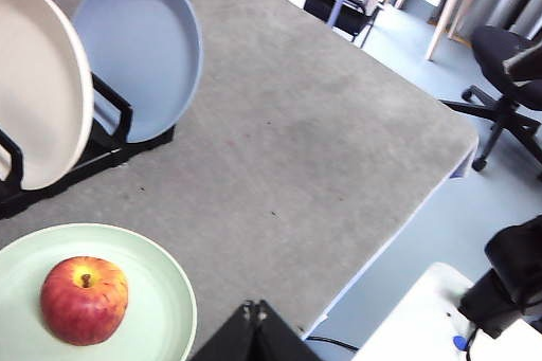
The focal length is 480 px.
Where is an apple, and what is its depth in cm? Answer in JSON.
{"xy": [85, 290], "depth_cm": 42.3}
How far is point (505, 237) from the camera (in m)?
0.51
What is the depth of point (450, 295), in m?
0.61
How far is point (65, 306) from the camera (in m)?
0.41
